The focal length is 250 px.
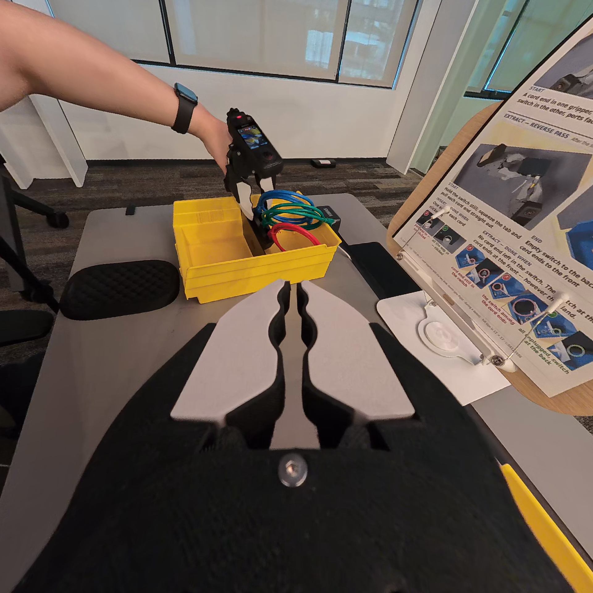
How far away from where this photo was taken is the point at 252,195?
57.4cm

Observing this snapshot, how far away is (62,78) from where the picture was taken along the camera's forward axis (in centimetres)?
30.5

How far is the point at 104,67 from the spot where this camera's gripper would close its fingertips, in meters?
0.412

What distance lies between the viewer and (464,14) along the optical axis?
2.206 meters

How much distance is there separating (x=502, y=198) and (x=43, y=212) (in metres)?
2.194

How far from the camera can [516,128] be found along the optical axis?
29.9cm

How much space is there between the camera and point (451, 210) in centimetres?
35.5

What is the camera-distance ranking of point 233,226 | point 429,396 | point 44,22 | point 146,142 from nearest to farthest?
point 429,396 < point 44,22 < point 233,226 < point 146,142

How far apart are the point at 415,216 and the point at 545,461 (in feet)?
1.304

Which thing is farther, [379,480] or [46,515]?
[46,515]

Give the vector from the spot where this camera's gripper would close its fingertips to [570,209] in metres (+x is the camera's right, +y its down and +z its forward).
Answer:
(0.285, -0.083, 0.112)

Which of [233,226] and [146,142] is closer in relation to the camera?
[233,226]

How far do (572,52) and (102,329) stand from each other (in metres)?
0.713

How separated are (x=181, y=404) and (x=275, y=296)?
2.28 inches

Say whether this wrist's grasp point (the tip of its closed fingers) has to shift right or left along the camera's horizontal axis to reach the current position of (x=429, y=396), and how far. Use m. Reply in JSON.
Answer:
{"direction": "right", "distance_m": 0.038}

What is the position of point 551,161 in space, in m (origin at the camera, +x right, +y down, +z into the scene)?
(0.279, -0.148, 0.272)

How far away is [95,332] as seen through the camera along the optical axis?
15.91 inches

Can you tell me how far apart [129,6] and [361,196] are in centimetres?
229.7

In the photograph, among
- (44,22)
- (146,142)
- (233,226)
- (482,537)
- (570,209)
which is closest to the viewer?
(482,537)

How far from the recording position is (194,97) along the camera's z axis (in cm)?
39.8

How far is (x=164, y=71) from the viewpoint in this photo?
2044mm

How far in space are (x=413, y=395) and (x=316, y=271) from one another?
0.451 metres

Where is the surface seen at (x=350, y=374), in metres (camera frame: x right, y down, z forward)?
(0.016, 0.024, 0.075)

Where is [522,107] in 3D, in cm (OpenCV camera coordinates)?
(26.8, -22.5, 29.6)

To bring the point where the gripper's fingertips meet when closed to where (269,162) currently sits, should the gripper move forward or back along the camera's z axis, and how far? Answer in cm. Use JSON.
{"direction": "forward", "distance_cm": 23.5}

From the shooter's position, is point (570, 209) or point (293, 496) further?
point (570, 209)

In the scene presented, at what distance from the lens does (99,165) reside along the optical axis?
2.338 metres
